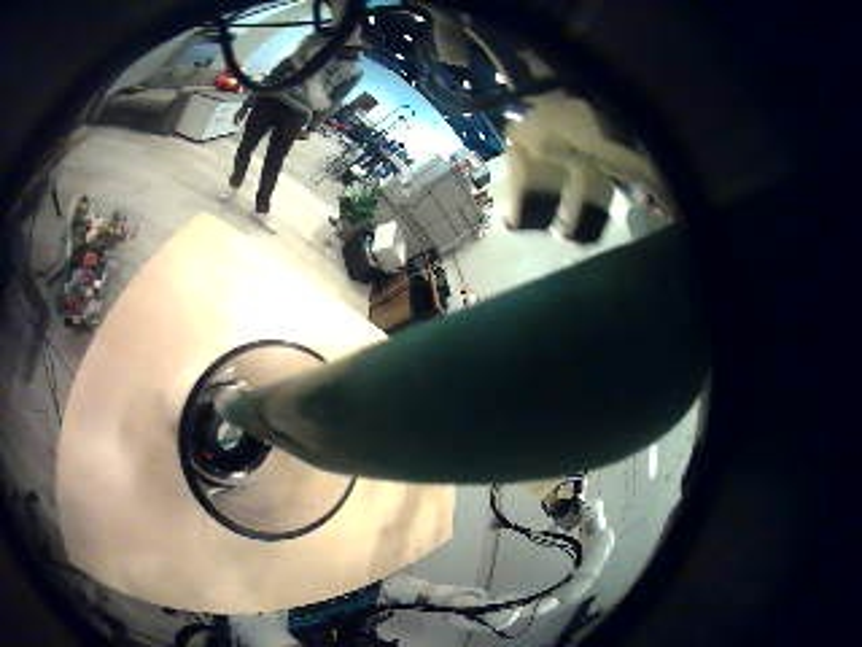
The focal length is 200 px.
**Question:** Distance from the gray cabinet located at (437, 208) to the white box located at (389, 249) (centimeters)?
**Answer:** 72

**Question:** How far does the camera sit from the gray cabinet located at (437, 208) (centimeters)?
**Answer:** 159

